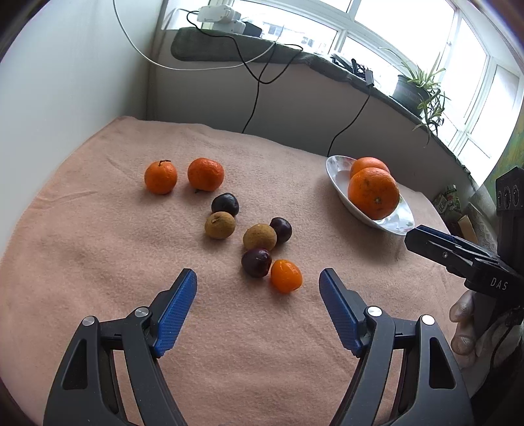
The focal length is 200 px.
Question: Determine the physical width of the dark plum seen at (256, 262). [cm]
Answer: 2.4

Question: the kumquat seen at (286, 276) how wide
[cm]
Answer: 2.5

Question: Give me the depth of the dark plum seen at (256, 262). [cm]
Answer: 15.4

Question: Estimate the distance from the camera to the plate seen at (337, 170). [cm]
Answer: 30.5

Question: How far away does the peach towel seen at (98, 262) sit from the point where this was shot in cm?
Answer: 12.4

